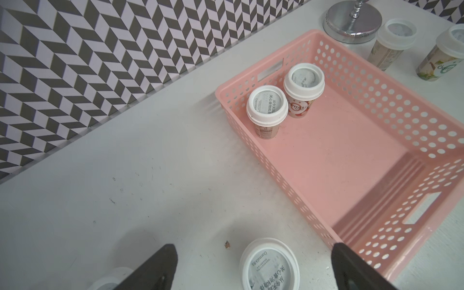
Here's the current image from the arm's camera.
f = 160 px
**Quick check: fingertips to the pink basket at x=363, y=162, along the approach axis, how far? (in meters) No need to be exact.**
0.20 m in the pointing direction.

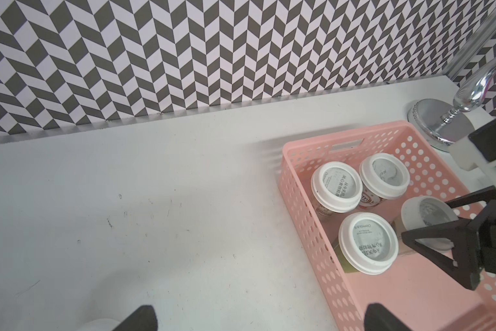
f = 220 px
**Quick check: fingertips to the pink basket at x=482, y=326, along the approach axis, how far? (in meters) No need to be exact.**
0.13 m in the pointing direction.

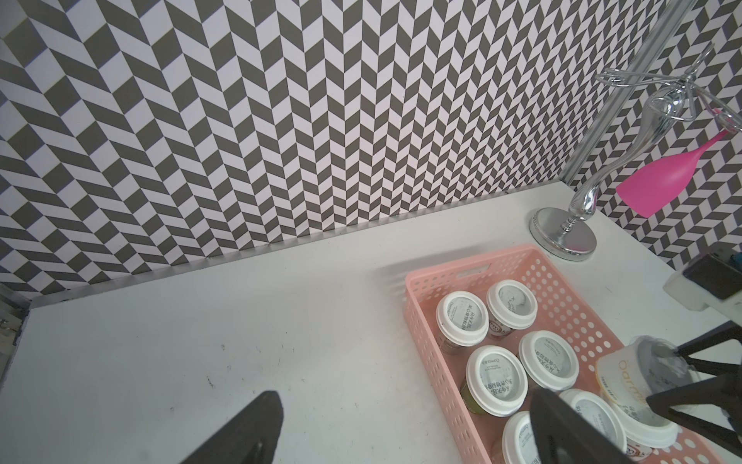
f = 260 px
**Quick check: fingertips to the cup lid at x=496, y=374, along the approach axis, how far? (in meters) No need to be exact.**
0.15 m in the pointing direction.

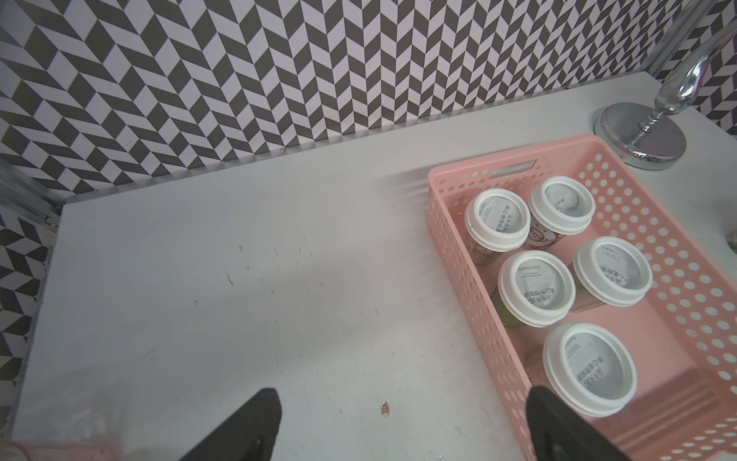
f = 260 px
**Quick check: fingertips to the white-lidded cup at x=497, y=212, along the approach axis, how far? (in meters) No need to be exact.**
0.22 m in the pointing direction.

